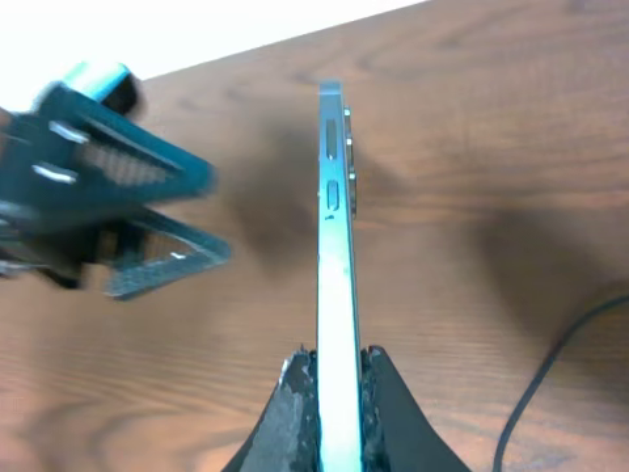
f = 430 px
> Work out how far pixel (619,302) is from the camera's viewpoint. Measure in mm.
292
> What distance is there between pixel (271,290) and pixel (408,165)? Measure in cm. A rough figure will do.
18
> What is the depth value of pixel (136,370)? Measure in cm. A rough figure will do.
43
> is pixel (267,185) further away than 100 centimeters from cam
No.
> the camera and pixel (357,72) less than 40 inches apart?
Yes.
